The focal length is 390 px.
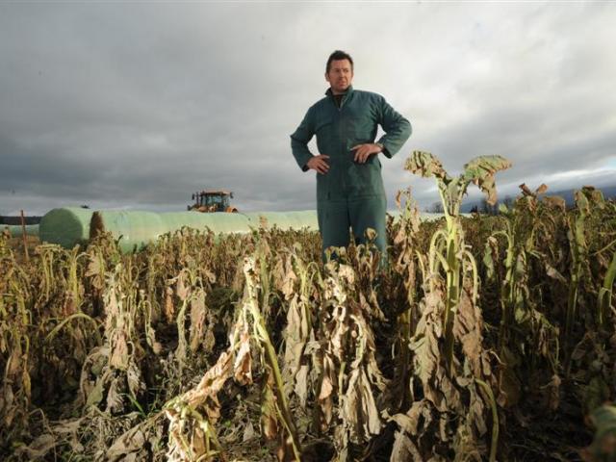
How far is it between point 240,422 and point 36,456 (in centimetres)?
90

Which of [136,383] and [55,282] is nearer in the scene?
[136,383]

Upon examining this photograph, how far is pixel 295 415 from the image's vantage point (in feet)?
5.95

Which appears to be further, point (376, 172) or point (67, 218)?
point (67, 218)

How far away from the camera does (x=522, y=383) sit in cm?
194

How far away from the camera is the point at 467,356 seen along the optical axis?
1328 mm

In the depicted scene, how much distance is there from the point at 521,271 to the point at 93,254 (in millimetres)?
2929

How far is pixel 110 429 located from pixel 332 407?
109cm

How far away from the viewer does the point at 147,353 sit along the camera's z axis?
2.27 metres

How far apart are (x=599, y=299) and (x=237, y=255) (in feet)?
11.3

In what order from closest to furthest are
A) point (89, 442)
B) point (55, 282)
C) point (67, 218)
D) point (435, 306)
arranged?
point (435, 306) → point (89, 442) → point (55, 282) → point (67, 218)

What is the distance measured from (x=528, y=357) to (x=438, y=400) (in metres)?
1.24

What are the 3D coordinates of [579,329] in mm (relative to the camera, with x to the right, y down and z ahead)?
(1675, 608, 2395)

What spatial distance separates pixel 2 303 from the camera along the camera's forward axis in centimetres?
214

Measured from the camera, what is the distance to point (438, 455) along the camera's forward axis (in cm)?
129

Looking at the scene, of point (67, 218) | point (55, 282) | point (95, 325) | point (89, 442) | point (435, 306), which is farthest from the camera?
point (67, 218)

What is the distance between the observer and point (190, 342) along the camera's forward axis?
2.35m

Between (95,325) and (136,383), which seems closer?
(136,383)

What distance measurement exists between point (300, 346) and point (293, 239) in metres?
4.61

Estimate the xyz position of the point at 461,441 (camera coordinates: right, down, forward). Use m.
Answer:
(0.50, 0.68, 1.25)

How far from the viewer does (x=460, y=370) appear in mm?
1385

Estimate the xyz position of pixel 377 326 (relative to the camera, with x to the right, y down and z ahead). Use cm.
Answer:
(45, 62, 251)

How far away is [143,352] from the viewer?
7.05ft
